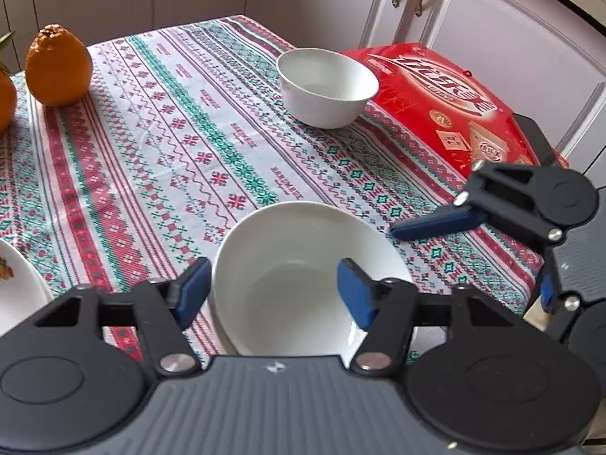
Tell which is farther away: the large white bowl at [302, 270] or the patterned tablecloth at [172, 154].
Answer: The farther one is the patterned tablecloth.
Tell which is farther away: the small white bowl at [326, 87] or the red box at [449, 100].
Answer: The farther one is the red box.
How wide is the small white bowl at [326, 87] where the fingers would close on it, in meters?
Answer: Maybe 0.088 m.
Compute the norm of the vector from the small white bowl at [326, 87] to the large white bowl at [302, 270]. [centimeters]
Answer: Roughly 26.2 cm in a straight line.
